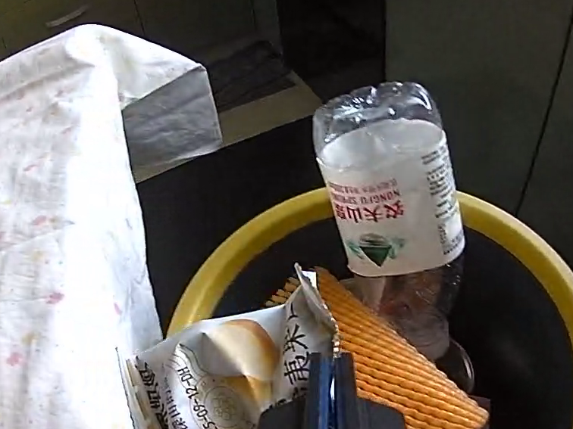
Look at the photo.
In the real world, how wide is the bottle at pixel (380, 138)? Roughly is fine. Use a full sentence. Answer: Measured across, the bottle at pixel (380, 138) comes to 63 millimeters.
